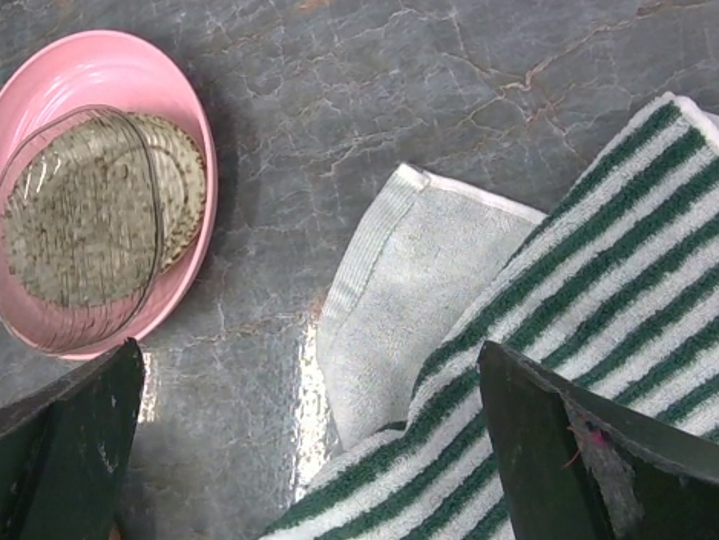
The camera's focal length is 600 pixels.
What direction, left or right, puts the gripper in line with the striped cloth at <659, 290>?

Right, that's it.

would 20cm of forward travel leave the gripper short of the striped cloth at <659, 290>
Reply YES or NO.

NO.

